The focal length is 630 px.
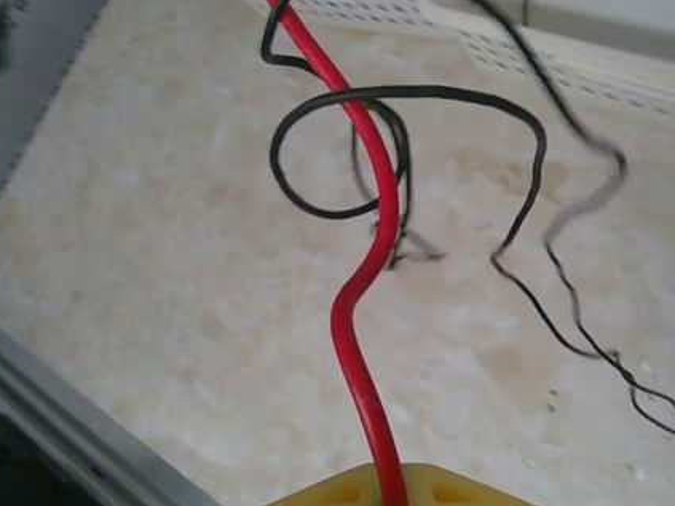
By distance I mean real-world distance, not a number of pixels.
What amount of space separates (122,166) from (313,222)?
0.732 ft

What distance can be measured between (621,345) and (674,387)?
3.3cm

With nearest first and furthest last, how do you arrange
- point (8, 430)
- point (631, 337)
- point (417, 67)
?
point (631, 337), point (417, 67), point (8, 430)

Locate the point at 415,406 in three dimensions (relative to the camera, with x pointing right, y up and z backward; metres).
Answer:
(0.048, -0.092, -0.375)

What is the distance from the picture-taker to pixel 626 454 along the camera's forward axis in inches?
12.19

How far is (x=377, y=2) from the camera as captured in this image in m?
0.417

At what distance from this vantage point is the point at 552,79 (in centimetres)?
36.8

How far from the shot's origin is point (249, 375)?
0.442 metres

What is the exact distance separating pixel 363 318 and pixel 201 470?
155mm

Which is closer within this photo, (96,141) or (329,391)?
(329,391)

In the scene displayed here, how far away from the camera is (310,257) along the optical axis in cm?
44.7

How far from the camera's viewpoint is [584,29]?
1.282 feet

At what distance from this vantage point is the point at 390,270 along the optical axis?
0.412 metres

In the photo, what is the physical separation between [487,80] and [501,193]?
84 mm

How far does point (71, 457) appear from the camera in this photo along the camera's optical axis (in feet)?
1.667

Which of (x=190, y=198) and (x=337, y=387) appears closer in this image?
(x=337, y=387)

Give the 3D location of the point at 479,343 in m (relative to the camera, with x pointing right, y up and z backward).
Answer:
(0.085, -0.054, -0.367)
